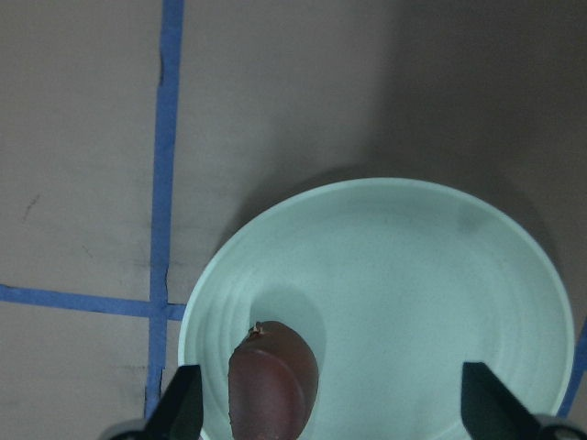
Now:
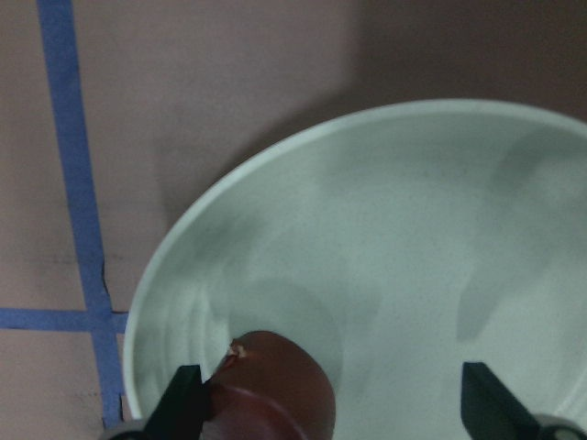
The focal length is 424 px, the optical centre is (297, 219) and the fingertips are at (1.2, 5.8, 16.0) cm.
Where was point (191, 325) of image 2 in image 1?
[223, 315]
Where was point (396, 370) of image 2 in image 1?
[363, 359]
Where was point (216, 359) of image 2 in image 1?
[236, 342]
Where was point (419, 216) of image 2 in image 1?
[381, 249]
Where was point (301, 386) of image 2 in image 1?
[297, 355]
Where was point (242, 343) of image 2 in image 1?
[261, 325]
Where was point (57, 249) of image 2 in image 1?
[138, 256]
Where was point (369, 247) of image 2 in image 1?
[348, 267]
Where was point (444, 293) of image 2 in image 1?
[397, 304]
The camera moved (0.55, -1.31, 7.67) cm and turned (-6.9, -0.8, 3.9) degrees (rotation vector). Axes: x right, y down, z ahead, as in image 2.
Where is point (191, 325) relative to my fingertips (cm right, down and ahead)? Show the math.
In image 1: (223, 315)
Lens distortion: small
Corrected for the turn = (223, 315) rotated by (6.9, 0.8, -3.9) degrees = (235, 267)
Disparity in y = 267 − 325 = -58 px
Pixels from centre = 267 − 219 = 48 px
Depth = (focal length × move down − pixels from centre × move ahead) / disparity = (424 × (-1.31) − 48 × 7.67) / (-58) = (-555.44 − 368.16) / (-58) = -923.6 / (-58) = 15.9 cm
Right of the camera = (x − centre x) × depth / focal length = (191 − 297) × 15.9 / 424 = -4.0 cm
Down from the camera = (y − centre y) × depth / focal length = (325 − 219) × 15.9 / 424 = 4.0 cm
Offset = (right, down, depth) − fingertips = (-4.0, 4.0, 15.9) − (1.2, 5.8, 16.0) = (-5.2, -1.8, -0.1) cm
Between the fingers? no
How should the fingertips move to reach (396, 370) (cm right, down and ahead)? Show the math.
In image 1: (363, 359)
Lens distortion: small
Corrected for the turn = (363, 359) rotated by (6.9, 0.8, -3.9) degrees = (374, 300)
Disparity in y = 300 − 370 = -70 px
Pixels from centre = 300 − 219 = 81 px
Depth = (focal length × move down − pixels from centre × move ahead) / disparity = (424 × (-1.31) − 81 × 7.67) / (-70) = (-555.44 − 621.27) / (-70) = -1176.71 / (-70) = 16.8 cm
Right of the camera = (x − centre x) × depth / focal length = (396 − 297) × 16.8 / 424 = 3.9 cm
Down from the camera = (y − centre y) × depth / focal length = (370 − 219) × 16.8 / 424 = 6.0 cm
Offset = (right, down, depth) − fingertips = (3.9, 6.0, 16.8) − (1.2, 5.8, 16.0) = (2.7, 0.2, 0.8) cm
Between the fingers? maybe
